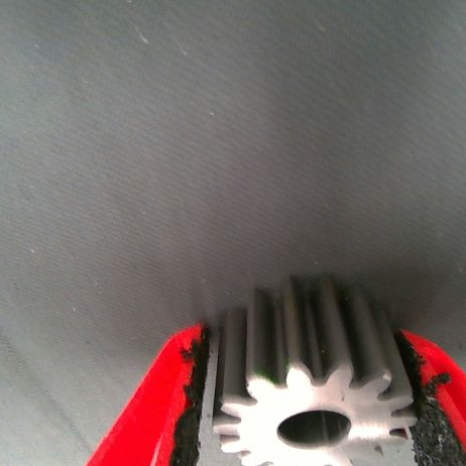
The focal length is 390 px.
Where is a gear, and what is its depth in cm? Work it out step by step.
Position in the image: (314, 395)
Endpoints: (216, 380), (405, 374)
Size in the image = sqrt((405 - 216)**2 + (380 - 374)**2) = 189 px
Actual size ~ 3.6 cm
Distance from the camera = focal length * actual size / size in the image = 390 * 3.6 / 189 = 7.4 cm
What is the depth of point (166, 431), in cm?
6.4
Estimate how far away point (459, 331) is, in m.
0.10
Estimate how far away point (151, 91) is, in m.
0.06
